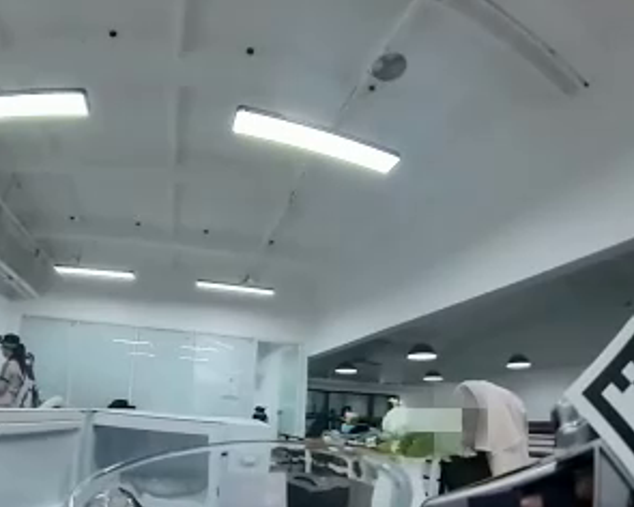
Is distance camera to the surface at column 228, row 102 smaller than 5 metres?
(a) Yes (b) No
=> a
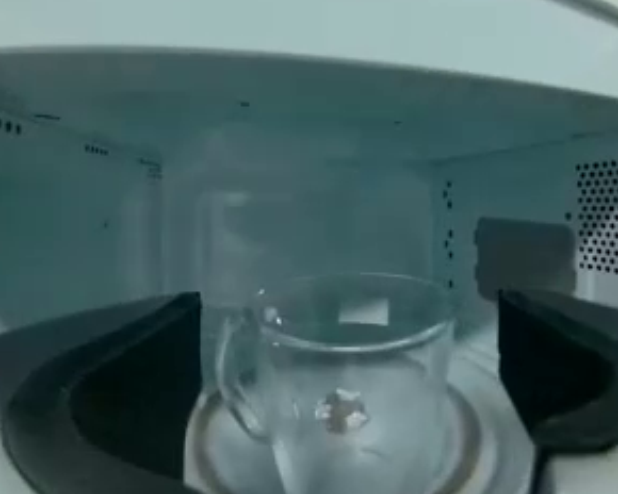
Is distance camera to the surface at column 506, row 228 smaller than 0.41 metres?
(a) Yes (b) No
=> a
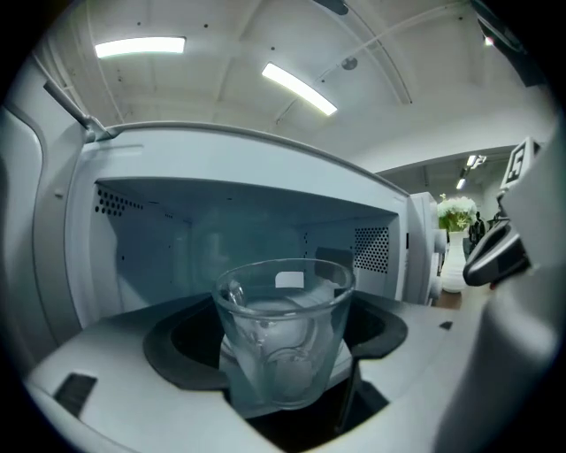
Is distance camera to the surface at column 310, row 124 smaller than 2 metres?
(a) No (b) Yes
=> a
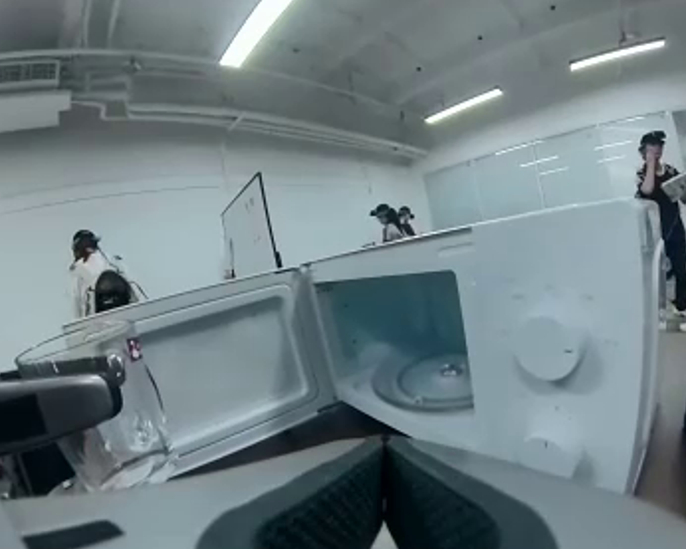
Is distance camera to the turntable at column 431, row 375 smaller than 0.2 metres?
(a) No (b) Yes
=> a
